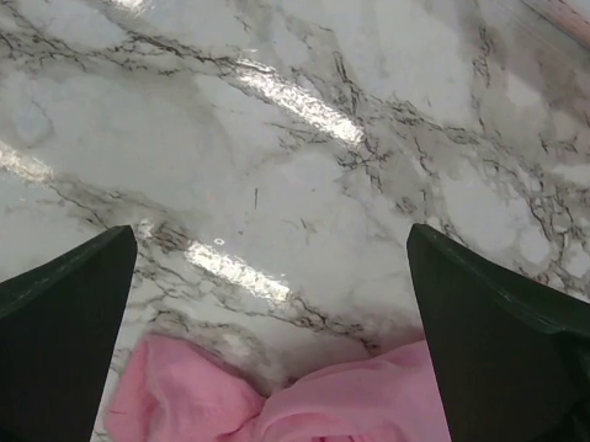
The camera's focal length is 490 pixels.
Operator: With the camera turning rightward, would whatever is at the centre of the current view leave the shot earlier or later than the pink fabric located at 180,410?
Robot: Later.
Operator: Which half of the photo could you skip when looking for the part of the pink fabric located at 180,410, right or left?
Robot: Right.
